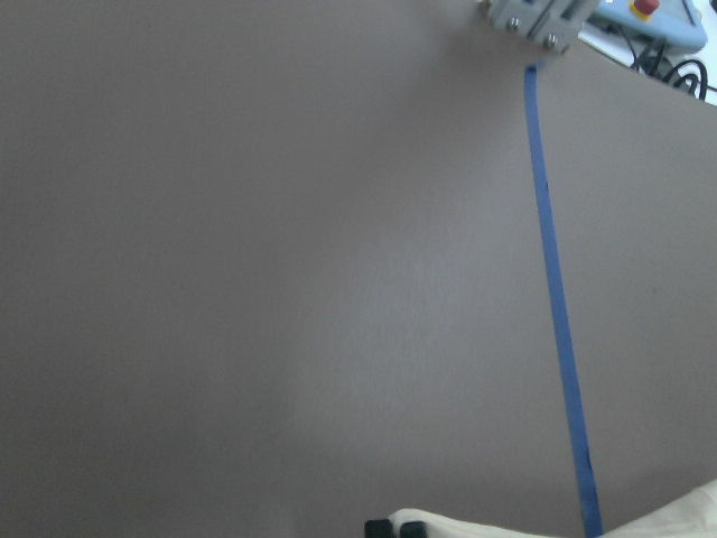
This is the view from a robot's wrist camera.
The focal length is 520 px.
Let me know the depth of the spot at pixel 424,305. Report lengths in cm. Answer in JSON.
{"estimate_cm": 24.9}
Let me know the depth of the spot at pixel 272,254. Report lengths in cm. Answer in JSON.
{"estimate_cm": 23.3}
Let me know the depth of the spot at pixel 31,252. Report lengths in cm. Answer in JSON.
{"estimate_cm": 19.7}
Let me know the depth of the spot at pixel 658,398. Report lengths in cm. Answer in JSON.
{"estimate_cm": 27.3}
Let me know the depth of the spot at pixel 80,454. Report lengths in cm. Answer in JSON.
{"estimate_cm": 17.2}
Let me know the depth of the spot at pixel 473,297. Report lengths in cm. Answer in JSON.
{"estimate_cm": 26.1}
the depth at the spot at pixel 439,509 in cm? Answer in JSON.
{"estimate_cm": 20.4}
